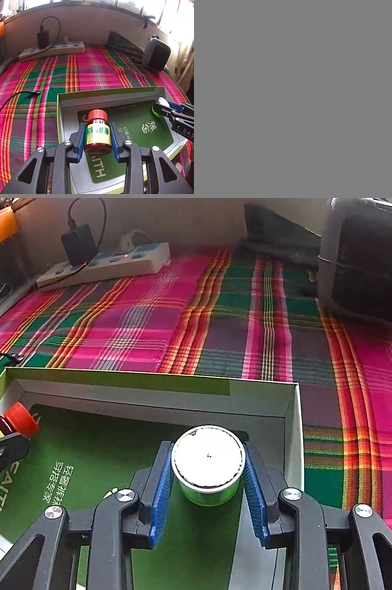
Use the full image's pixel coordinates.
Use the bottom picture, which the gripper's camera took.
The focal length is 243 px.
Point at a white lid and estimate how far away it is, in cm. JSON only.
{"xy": [207, 462], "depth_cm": 10.7}
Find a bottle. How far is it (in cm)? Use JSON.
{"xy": [9, 425], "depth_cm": 12.7}
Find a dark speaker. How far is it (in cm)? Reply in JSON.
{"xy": [372, 265], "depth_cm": 16.1}
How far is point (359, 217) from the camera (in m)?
0.137
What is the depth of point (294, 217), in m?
0.294
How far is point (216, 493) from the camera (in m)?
0.103
